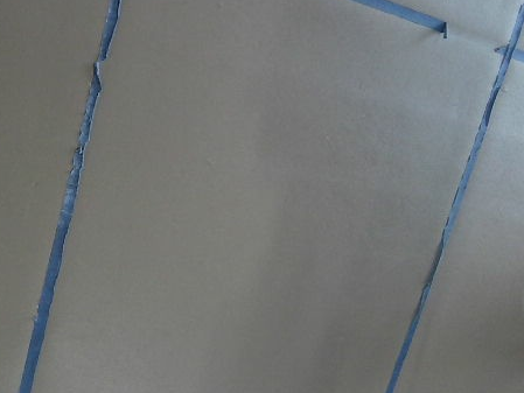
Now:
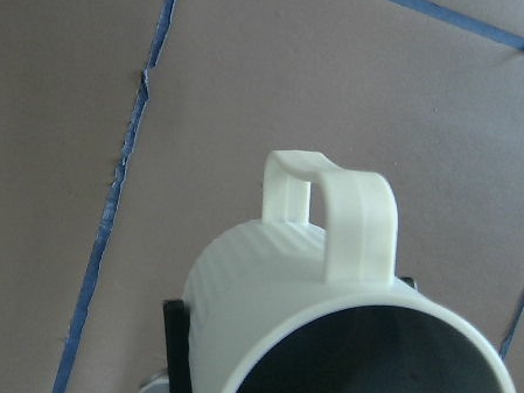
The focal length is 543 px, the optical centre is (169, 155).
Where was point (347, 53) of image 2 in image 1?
[282, 38]
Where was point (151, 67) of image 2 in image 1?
[102, 59]
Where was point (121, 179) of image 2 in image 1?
[80, 166]
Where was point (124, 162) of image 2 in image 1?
[81, 150]
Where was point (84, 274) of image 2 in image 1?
[49, 257]
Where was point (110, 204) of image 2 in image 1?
[70, 191]
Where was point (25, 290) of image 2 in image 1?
out of view
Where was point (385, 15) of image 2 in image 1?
[316, 2]
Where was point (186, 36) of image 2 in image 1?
[134, 29]
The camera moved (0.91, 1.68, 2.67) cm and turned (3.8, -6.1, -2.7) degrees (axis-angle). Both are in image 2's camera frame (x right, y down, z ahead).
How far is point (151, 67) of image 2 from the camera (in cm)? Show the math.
Match in image 1: (102, 59)
Lens distortion: small
Without the rotation = (102, 59) rotated by (-3.8, 6.1, 2.7) degrees = (164, 95)
Disparity in y = 95 − 67 = 28 px
Pixels from centre = 95 − 155 = -60 px
Depth = (focal length × move down − pixels from centre × move ahead) ÷ disparity = (543 × 1.68 − (-60) × 2.67) ÷ 28 = (912.24 − (-160.2)) ÷ 28 = 1072.44 ÷ 28 = 38.3 cm
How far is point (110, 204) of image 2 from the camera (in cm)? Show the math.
Match in image 1: (70, 191)
Lens distortion: small
Without the rotation = (70, 191) rotated by (-3.8, 6.1, 2.7) degrees = (126, 223)
Disparity in y = 223 − 204 = 19 px
Pixels from centre = 223 − 155 = 68 px
Depth = (focal length × move down − pixels from centre × move ahead) ÷ disparity = (543 × 1.68 − 68 × 2.67) ÷ 19 = (912.24 − 181.56) ÷ 19 = 730.68 ÷ 19 = 38.5 cm
